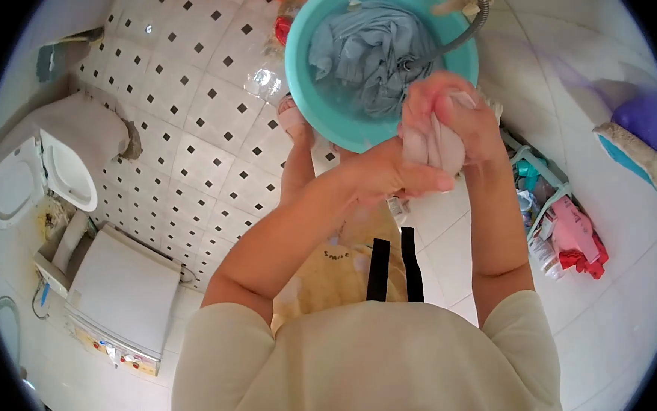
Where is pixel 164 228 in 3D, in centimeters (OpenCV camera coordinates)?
(-107.9, 15.0, 122.9)

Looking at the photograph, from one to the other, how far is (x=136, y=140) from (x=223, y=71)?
59.8cm

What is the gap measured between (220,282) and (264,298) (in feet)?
0.201

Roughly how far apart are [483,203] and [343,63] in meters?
0.378

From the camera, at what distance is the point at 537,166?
0.459m

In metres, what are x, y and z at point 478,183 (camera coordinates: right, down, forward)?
(0.173, -0.026, 0.226)

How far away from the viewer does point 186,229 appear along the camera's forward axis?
1243 mm

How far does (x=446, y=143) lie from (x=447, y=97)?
43 millimetres

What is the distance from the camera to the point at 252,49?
26.98 inches

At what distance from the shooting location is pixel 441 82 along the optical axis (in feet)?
0.517

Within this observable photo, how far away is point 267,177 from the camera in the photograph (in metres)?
1.090

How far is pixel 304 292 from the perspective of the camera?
1.253 ft

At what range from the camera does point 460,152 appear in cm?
18.5

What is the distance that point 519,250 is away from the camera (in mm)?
214

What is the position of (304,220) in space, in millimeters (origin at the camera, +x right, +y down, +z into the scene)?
(-26, 16, 255)

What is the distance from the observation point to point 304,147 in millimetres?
828
